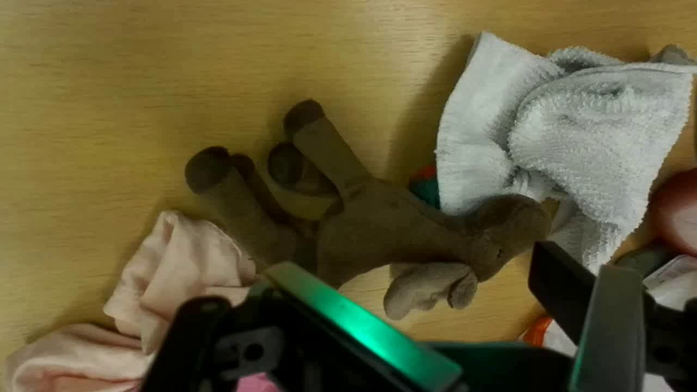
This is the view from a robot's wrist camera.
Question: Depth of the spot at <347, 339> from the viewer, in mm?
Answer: Roughly 86 millimetres

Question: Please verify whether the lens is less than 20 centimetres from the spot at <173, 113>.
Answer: No

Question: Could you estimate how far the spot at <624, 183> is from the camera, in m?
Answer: Roughly 0.297 metres

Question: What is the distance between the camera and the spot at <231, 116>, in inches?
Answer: Roughly 11.1 inches

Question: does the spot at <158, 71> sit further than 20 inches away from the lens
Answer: No

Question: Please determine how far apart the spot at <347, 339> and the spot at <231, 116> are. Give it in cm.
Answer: Roughly 23.1 centimetres

